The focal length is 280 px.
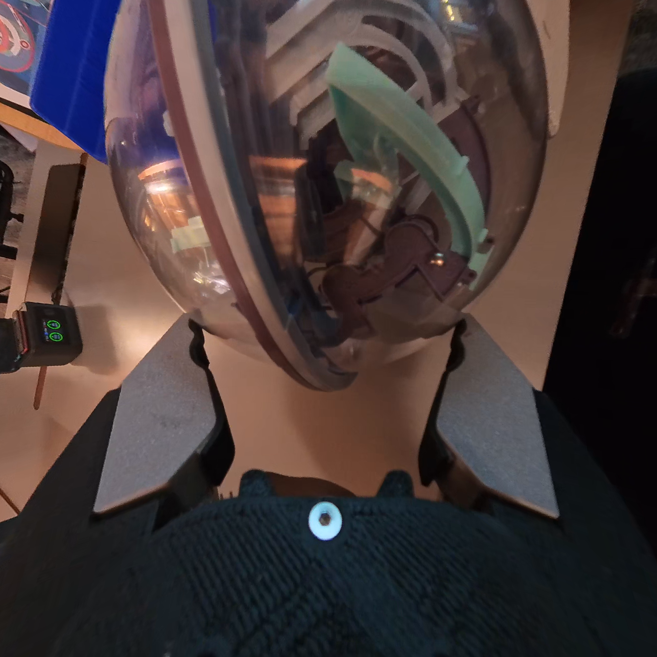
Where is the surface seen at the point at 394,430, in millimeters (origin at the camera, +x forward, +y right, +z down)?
(197, 47, 73)

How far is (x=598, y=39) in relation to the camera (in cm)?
16.4

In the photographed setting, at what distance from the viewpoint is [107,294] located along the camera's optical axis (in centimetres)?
35.8

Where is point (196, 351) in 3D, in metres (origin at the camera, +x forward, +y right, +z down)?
(0.099, -0.048, 0.008)

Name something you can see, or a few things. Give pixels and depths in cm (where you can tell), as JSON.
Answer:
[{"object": "tan tabletop", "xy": [113, 248], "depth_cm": 36.1}, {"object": "mint-green track", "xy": [419, 156], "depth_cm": 6.3}, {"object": "blue bin", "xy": [71, 71], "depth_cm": 25.9}, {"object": "brown-and-grey seam ring", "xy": [199, 199]}, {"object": "maze ball", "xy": [320, 170], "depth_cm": 6.2}]

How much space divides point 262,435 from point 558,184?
279 millimetres

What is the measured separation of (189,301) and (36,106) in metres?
0.335

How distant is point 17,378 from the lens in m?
0.449

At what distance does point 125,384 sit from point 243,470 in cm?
19.9

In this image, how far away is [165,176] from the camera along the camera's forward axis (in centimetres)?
6.8

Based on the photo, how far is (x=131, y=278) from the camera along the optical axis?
1.113 ft

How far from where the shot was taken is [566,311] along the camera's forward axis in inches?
9.81

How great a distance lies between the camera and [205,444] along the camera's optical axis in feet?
0.219

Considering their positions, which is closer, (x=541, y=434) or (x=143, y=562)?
(x=143, y=562)

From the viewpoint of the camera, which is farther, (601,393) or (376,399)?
(601,393)

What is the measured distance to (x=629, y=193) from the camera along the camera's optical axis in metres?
0.235

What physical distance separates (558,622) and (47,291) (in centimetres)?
61.4
